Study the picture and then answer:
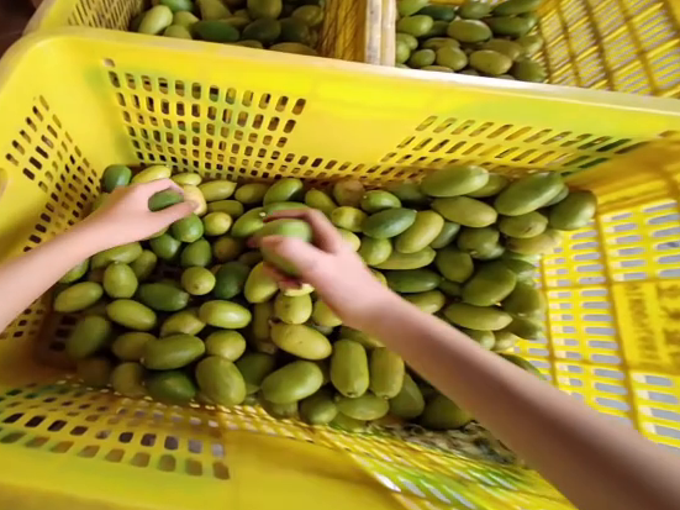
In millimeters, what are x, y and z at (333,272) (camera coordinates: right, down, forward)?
(-5, 16, 291)

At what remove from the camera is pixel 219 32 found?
483mm

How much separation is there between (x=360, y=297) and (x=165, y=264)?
303 millimetres

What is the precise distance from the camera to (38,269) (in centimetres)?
23.2

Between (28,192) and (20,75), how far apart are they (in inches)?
5.47

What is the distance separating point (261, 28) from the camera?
1.622ft

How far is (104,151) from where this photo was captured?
419 millimetres

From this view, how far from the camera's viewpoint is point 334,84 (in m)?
0.317

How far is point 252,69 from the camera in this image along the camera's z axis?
293 mm

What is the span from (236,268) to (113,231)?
18.1cm

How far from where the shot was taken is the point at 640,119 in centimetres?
39.1

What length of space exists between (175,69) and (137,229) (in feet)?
0.626

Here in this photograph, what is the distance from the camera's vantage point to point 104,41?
0.244 meters

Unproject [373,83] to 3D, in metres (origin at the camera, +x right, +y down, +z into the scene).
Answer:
(0.029, -0.185, 0.322)

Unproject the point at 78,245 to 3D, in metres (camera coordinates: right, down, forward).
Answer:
(-0.201, -0.006, 0.262)

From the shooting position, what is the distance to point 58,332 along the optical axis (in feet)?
1.406
